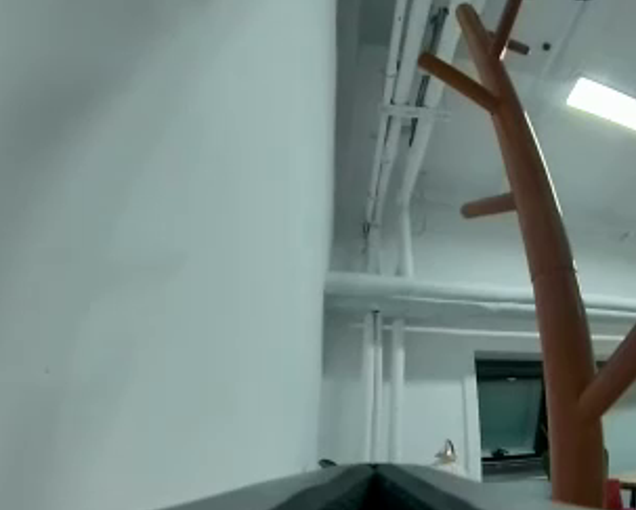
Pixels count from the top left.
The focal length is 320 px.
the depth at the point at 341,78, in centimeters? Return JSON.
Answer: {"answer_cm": 188.2}
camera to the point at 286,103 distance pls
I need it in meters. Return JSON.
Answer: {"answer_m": 0.623}
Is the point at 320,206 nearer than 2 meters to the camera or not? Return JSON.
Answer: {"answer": true}
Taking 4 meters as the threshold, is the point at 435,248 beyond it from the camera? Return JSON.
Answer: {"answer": false}
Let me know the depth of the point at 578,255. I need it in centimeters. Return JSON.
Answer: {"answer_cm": 223.3}
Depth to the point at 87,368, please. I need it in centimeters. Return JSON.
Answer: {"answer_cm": 16.8}
